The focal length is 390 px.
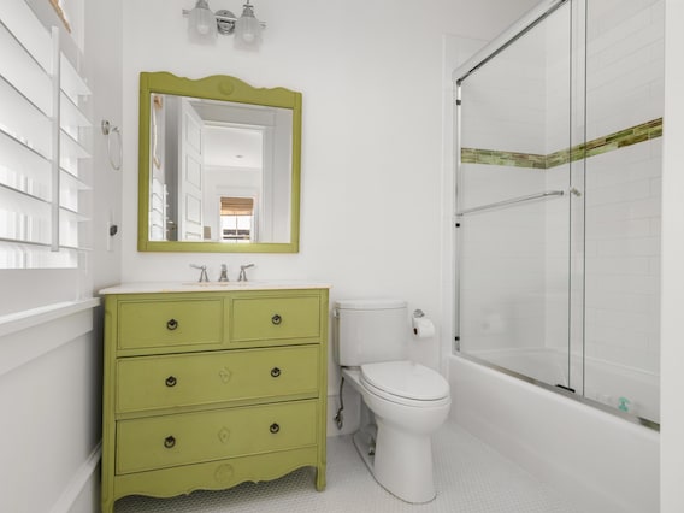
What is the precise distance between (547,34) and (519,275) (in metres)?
1.33

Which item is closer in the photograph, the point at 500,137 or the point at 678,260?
the point at 678,260

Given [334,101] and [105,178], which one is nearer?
[105,178]

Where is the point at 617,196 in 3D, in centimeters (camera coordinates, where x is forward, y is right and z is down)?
(219, 150, -33)

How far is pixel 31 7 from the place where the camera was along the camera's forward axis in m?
0.99

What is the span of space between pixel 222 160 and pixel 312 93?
653 millimetres

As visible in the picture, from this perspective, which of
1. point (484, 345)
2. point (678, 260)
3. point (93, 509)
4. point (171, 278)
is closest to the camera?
point (678, 260)

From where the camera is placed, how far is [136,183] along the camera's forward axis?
1907mm

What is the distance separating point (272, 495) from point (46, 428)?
97cm

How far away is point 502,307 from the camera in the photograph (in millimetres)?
2445

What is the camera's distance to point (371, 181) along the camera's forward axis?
7.63ft

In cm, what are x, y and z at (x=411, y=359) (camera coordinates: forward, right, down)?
(241, 42, 63)

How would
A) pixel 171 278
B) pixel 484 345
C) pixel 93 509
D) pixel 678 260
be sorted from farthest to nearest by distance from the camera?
pixel 484 345, pixel 171 278, pixel 93 509, pixel 678 260

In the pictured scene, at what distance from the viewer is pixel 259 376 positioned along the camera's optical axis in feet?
5.34

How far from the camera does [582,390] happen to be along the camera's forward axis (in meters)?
1.79

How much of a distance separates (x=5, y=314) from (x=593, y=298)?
2.51 meters

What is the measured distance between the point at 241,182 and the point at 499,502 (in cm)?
189

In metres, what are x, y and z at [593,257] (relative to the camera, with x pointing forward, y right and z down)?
(2.17, 1.36, 0.00)

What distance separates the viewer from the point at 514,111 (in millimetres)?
2442

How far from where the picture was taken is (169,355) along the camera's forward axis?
1505 mm

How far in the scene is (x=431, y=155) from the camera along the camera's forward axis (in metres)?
2.48

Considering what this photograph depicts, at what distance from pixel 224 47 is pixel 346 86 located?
695 millimetres
